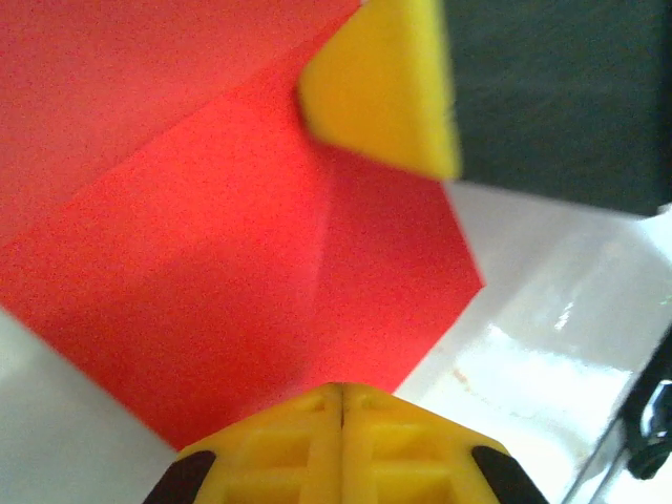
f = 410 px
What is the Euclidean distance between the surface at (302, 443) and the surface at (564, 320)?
154 mm
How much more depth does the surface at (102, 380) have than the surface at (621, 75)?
21 mm
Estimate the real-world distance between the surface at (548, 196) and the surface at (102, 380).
90 mm
